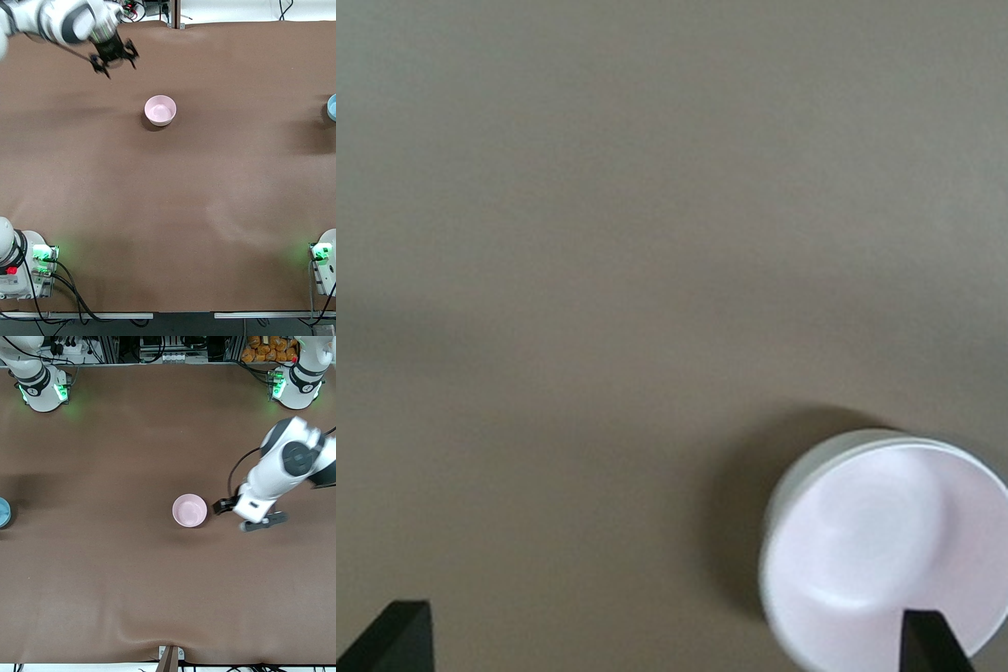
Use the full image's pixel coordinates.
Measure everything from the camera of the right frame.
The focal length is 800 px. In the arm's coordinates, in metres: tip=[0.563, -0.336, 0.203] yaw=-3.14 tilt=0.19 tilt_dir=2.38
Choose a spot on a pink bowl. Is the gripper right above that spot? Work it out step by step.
Pink bowl: pixel (898, 556)
Going straight down, the gripper lands at: (632, 394)
Gap right in the picture ≈ 0.125 m
Gap up in the picture ≈ -0.085 m
Picture right, in the arm's axes = (cos(yaw), sin(yaw)) = (cos(-3.14), sin(-3.14)) = (-1.000, -0.002)
Picture up, in the arm's axes = (-sin(yaw), cos(yaw)) = (0.002, -1.000)
Move = gap right × picture right + gap up × picture up = 0.125 × (-1.000, -0.002) + (-0.085) × (0.002, -1.000) = (-0.125, 0.085) m
Goal = tip + move = (0.563, -0.336) + (-0.125, 0.085) = (0.438, -0.251) m
Length of the move = √((-0.125)² + 0.085²) = 0.151 m
Lined up (within 0.02 m)? 0.151 ≥ 0.02, so no
